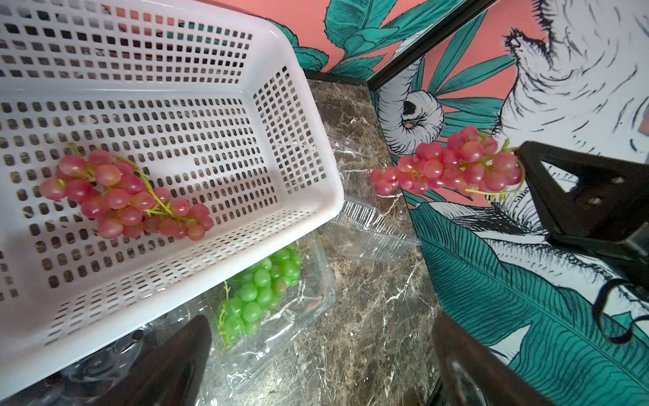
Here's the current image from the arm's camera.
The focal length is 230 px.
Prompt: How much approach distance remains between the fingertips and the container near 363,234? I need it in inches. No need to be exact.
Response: Roughly 14 in ahead of the tips.

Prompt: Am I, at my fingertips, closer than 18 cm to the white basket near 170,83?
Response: no

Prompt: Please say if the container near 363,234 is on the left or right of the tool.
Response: Confirmed: right.

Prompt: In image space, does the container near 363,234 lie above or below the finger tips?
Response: In the camera image, the container near 363,234 is above the finger tips.

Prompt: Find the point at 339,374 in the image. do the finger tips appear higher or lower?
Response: The finger tips are higher in the image.

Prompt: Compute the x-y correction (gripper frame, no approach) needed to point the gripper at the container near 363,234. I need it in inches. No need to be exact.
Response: Move the gripper 4 in to the right and 8 in down.

